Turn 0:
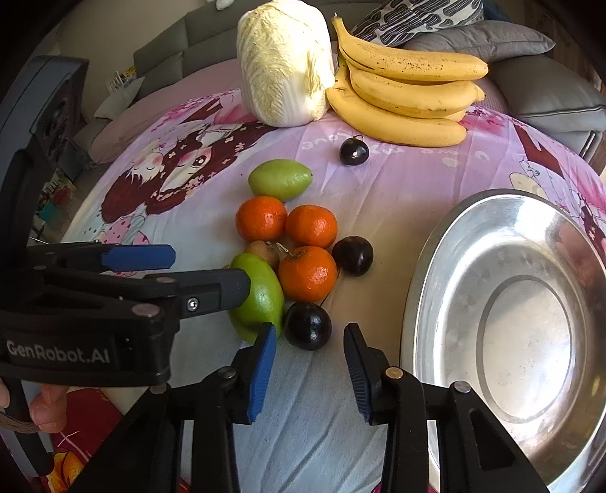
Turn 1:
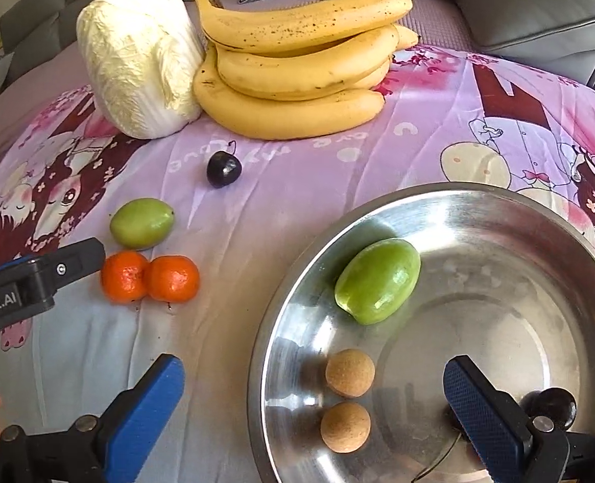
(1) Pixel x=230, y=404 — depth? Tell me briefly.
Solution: I'd say 16.1 centimeters.
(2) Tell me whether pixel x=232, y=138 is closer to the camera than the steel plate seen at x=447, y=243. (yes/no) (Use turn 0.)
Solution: no
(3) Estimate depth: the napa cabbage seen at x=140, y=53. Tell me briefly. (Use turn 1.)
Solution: 19.2 centimeters from the camera.
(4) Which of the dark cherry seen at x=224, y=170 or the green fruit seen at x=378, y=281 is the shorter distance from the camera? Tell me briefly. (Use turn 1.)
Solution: It's the green fruit.
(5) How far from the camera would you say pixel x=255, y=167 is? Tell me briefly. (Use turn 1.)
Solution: Estimated at 25.1 centimeters.
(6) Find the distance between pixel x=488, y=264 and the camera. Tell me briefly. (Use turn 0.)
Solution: I'd estimate 13.8 centimeters.
